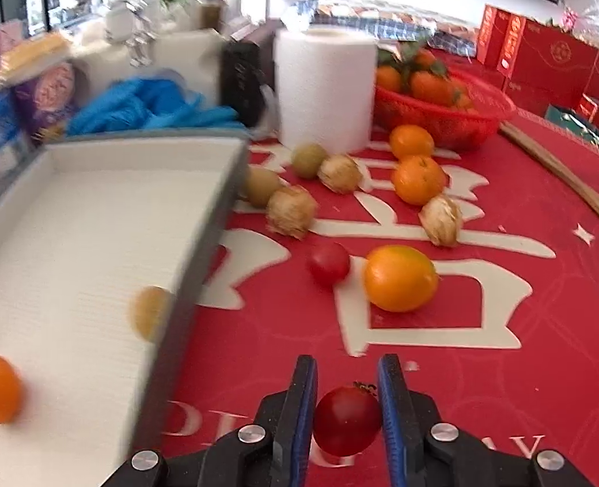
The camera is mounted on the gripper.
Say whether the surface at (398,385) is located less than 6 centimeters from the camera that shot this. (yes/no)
no
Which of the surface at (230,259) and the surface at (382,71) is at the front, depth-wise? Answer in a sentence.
Depth-wise, of the surface at (230,259) and the surface at (382,71), the nearer is the surface at (230,259).
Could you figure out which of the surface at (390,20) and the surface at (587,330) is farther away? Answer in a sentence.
Between the surface at (390,20) and the surface at (587,330), the greater distance from the camera belongs to the surface at (390,20).
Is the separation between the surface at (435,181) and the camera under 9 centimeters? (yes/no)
no
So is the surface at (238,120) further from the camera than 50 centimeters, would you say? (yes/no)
no
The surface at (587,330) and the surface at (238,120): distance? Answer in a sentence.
The estimated distance from the surface at (238,120) to the surface at (587,330) is 32.8 centimeters.
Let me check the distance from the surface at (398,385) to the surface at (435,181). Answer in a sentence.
The distance of the surface at (398,385) from the surface at (435,181) is about 16.7 centimeters.
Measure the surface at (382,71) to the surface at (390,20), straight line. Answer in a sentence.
distance from the surface at (382,71) to the surface at (390,20) is roughly 131.8 centimeters
